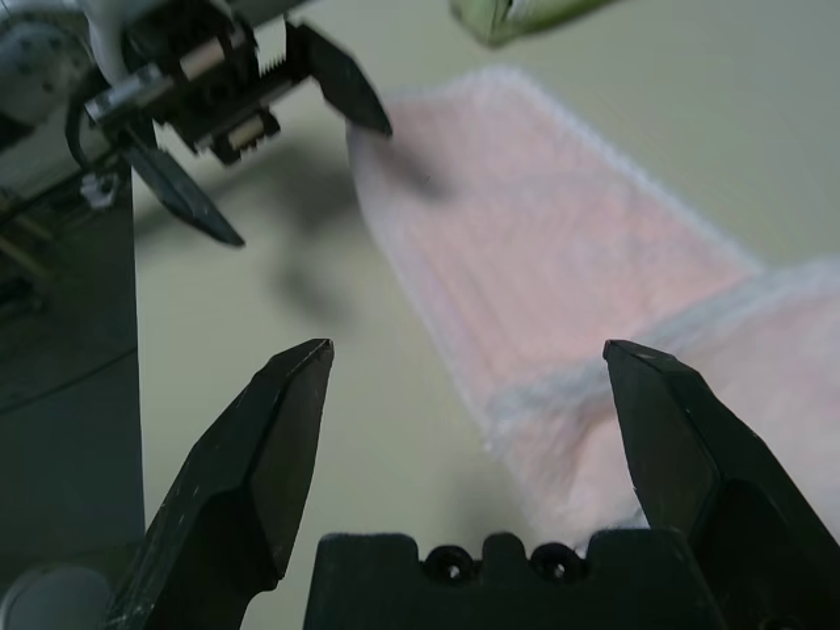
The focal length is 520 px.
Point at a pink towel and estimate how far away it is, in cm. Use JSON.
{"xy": [532, 246], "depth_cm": 23.5}
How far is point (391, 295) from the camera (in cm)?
24.4
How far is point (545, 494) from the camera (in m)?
0.167
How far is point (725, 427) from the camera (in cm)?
8.4
